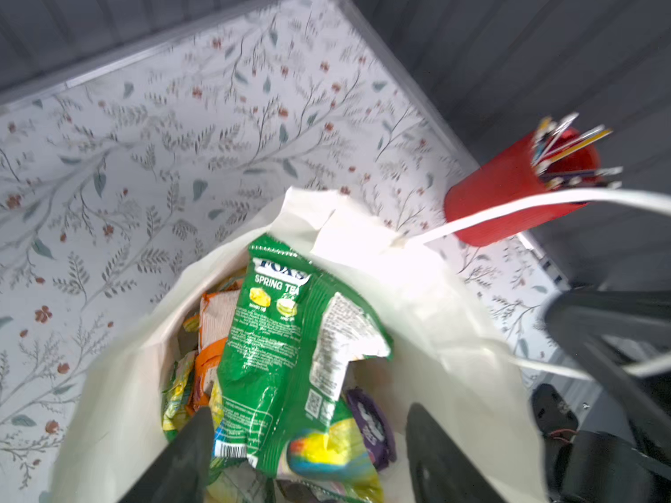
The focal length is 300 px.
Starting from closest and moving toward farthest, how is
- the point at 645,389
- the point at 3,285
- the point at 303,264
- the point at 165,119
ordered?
the point at 645,389, the point at 303,264, the point at 3,285, the point at 165,119

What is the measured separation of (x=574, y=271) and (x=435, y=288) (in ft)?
1.791

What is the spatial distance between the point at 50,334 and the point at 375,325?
0.354 metres

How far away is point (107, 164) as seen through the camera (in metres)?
0.360

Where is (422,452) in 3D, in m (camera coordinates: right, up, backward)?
(0.023, -0.051, -0.084)

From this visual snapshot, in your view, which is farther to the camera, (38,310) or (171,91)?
(171,91)

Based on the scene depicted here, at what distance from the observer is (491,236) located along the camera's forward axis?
1.516 feet

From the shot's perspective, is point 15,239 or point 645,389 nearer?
point 645,389

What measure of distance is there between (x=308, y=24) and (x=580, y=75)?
41.1 cm

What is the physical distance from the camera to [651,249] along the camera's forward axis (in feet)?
1.589

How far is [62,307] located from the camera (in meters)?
0.309

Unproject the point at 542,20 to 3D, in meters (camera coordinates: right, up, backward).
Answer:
(0.274, 0.289, -0.426)

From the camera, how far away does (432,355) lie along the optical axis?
0.663 feet

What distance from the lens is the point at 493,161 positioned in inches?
16.74

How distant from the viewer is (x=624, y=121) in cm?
42.3

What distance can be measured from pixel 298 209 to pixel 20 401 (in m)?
0.368

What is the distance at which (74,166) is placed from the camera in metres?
0.347
